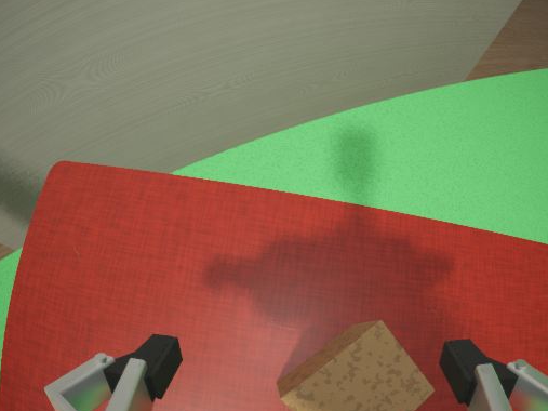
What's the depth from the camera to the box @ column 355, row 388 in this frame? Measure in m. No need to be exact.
0.14
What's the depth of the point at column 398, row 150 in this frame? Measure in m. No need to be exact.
0.28
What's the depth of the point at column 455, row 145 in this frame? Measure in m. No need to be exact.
0.29
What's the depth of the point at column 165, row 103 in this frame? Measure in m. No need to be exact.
0.59
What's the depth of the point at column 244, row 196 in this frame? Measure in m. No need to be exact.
0.25
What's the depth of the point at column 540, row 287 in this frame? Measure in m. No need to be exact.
0.23
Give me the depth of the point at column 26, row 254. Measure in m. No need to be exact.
0.23
